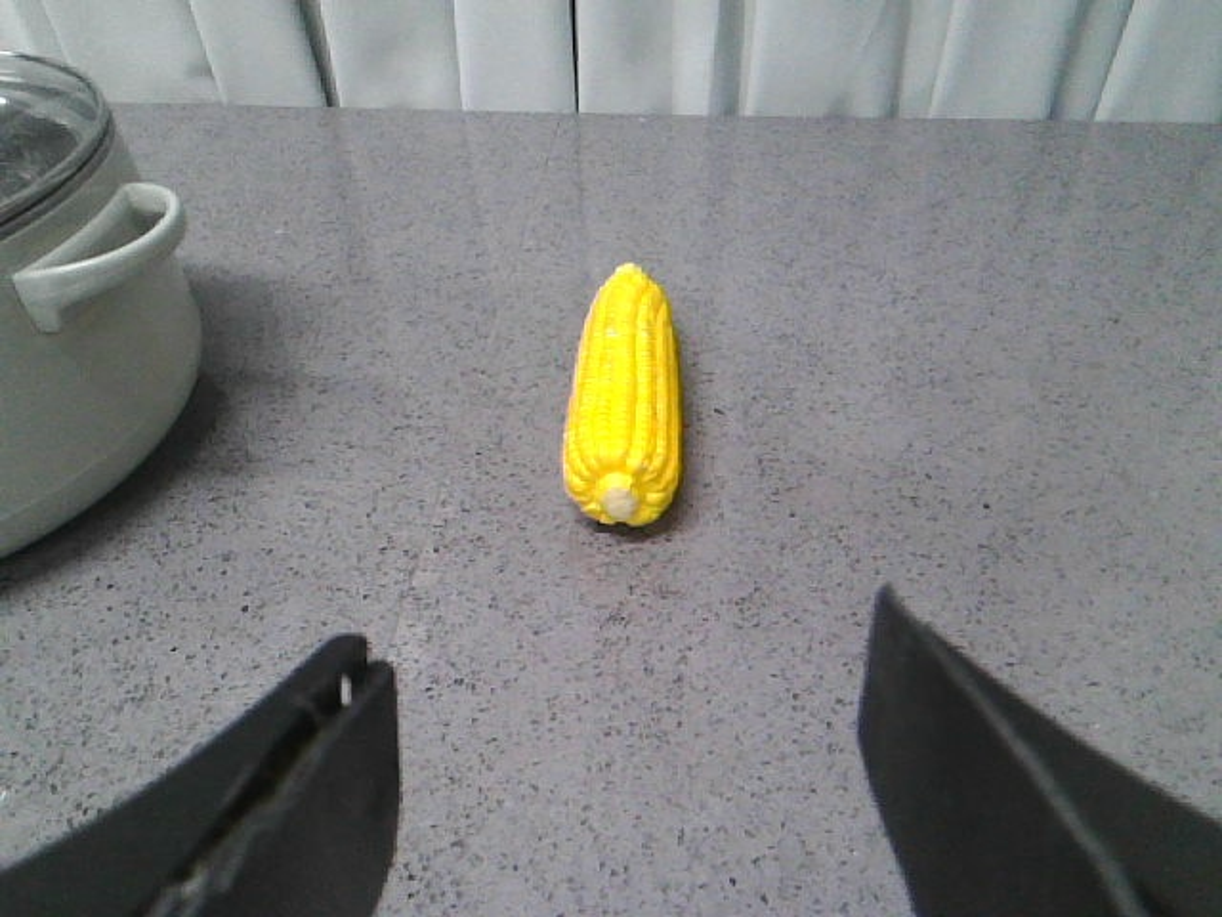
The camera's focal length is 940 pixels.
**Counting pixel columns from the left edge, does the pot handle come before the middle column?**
yes

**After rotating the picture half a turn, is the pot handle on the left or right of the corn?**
right

